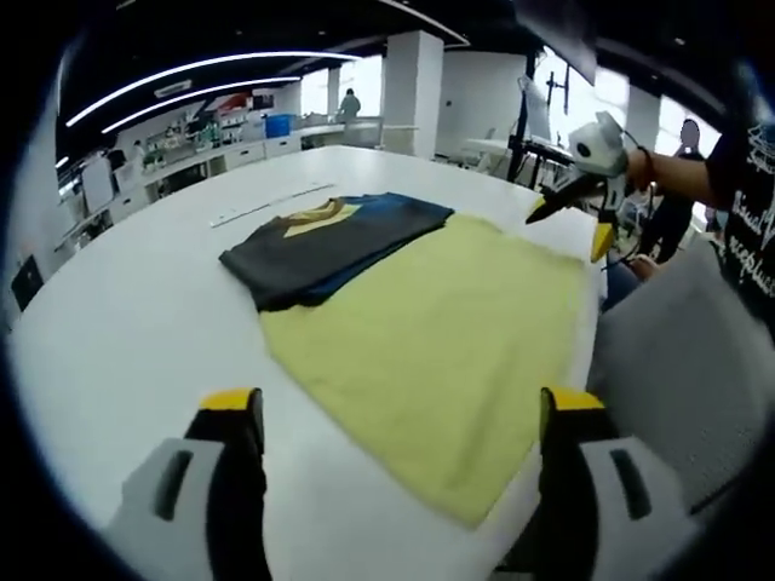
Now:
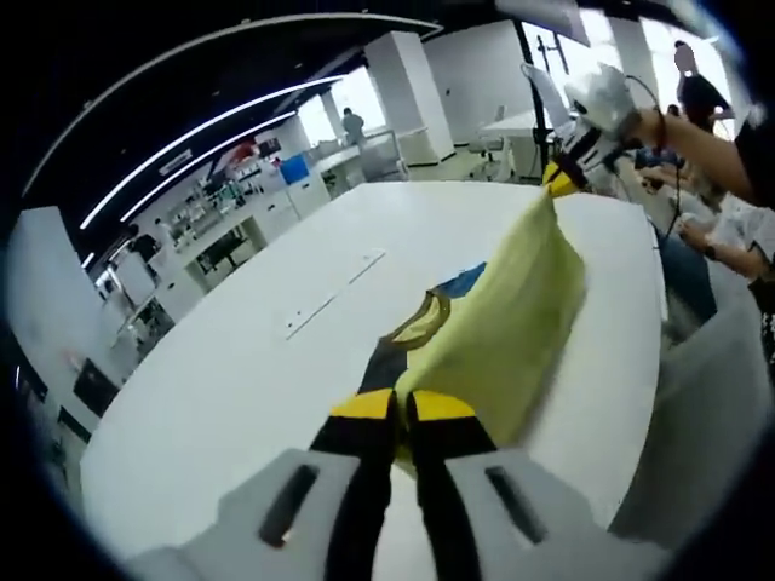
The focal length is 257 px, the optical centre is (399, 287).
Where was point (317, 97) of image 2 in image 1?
[326, 71]
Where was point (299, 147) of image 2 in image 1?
[290, 111]
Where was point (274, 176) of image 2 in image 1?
[257, 126]
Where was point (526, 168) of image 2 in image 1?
hidden
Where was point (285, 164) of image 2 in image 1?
[271, 119]
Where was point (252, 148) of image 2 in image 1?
[246, 100]
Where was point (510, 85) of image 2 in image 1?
[508, 113]
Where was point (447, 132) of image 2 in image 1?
[433, 138]
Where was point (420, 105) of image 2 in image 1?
[417, 106]
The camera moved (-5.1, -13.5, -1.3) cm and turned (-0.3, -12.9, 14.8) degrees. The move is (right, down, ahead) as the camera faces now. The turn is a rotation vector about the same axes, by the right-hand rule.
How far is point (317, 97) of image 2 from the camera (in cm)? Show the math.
Same point in image 1: (326, 71)
Lens distortion: too large to triangulate
Estimated depth ≈ 480.6 cm
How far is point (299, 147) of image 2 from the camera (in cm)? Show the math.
Same point in image 1: (290, 111)
Lens distortion: too large to triangulate
Estimated depth ≈ 568.3 cm
